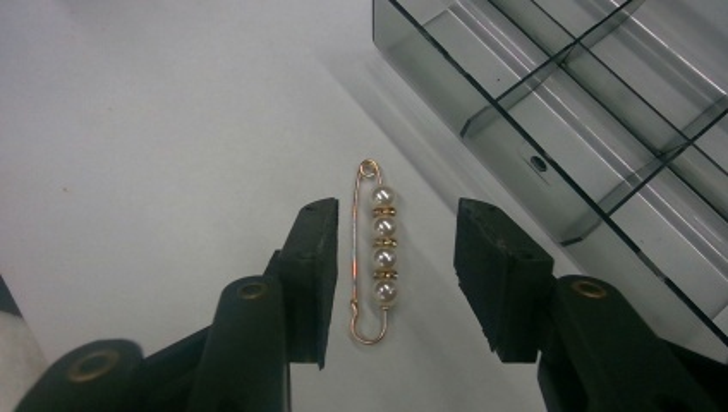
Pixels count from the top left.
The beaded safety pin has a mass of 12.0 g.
**Question:** What distance separates the spot at pixel <160, 134> from the camera? A rough figure will do.
**Answer:** 7 in.

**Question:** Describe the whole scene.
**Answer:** Two dark gripper fingers reach in from the bottom of the view over a pale, plain surface. Between them lies a gold-coloured safety pin strung with four pearl-like beads and small gold spacers. A transparent box split into compartments sits at the upper right.

**Question:** Depth to the spot at pixel <448, 218>, please. A rough figure will do.
**Answer:** 6 in.

**Question:** Estimate the distance from the camera to the pearl pin at <375, 251>. A rough figure will do.
**Answer:** 6 in.

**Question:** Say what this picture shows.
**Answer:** A gold-coloured safety pin decorated with pearl-like beads lies on a pale surface between two dark gripper fingers, near a clear compartmented box.

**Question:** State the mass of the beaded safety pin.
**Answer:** 12.0 g

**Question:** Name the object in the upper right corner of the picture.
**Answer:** It is a clear box with dividers.

